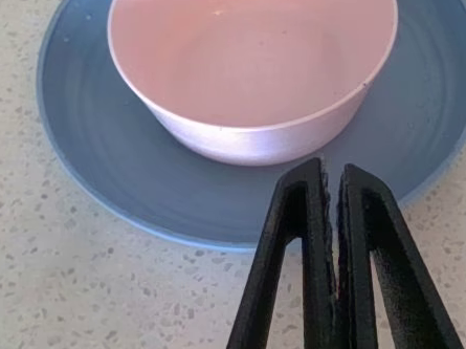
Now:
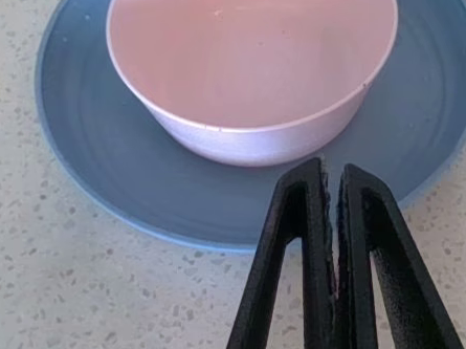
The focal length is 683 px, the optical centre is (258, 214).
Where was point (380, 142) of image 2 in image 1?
[380, 141]
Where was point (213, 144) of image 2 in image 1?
[213, 143]
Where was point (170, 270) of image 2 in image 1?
[170, 269]
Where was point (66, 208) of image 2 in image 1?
[67, 207]
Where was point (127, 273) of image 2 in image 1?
[128, 271]
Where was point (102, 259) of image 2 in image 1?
[103, 258]
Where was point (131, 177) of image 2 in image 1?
[132, 176]
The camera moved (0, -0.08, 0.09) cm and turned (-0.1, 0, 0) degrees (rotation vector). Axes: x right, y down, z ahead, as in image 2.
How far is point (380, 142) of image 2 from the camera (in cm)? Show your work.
Same point in image 1: (380, 141)
Lens distortion: small
With the camera's turn undone = (380, 141) rotated by (0.1, 0, 0) degrees = (380, 140)
Parallax in y = 140 - 142 = -2 px, too small to triangulate
Depth by eye ≈ 27.4 cm
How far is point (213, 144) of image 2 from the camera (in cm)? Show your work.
Same point in image 1: (213, 143)
Lens distortion: small
With the camera's turn undone = (213, 143) rotated by (0.1, 0, 0) degrees = (213, 142)
Parallax in y = 142 - 144 = -2 px, too small to triangulate
Depth by eye ≈ 25.7 cm
